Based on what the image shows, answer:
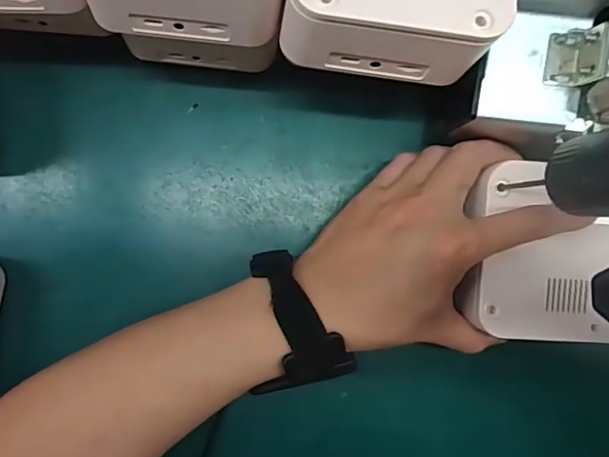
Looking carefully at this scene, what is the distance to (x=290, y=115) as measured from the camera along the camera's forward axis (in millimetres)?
336

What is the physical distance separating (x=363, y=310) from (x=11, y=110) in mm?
264

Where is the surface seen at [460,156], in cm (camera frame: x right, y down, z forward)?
(8.4, -3.9, 29.0)

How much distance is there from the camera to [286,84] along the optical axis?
334 millimetres

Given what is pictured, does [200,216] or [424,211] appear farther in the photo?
[200,216]

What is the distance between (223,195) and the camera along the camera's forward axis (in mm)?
335

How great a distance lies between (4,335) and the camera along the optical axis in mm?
319

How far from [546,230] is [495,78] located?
0.080 metres

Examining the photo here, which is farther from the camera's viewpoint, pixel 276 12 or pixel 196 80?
pixel 196 80

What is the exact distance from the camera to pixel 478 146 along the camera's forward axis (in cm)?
29.4

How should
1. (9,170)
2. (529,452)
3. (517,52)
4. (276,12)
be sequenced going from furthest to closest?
(529,452)
(9,170)
(517,52)
(276,12)

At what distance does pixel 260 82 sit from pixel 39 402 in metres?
0.241

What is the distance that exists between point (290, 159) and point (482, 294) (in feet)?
0.476

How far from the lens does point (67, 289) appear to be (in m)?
0.331

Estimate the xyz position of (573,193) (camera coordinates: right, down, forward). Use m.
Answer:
(0.109, -0.014, 0.222)

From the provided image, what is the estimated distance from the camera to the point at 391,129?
0.343m

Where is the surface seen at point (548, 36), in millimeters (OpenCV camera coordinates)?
(118, -94, 268)

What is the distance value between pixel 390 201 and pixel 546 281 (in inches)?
3.85

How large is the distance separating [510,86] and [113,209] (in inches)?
9.82

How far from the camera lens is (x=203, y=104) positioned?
0.335m

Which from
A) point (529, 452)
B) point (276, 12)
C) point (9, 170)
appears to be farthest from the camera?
point (529, 452)

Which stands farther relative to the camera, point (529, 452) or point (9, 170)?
point (529, 452)

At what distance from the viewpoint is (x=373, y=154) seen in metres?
0.344
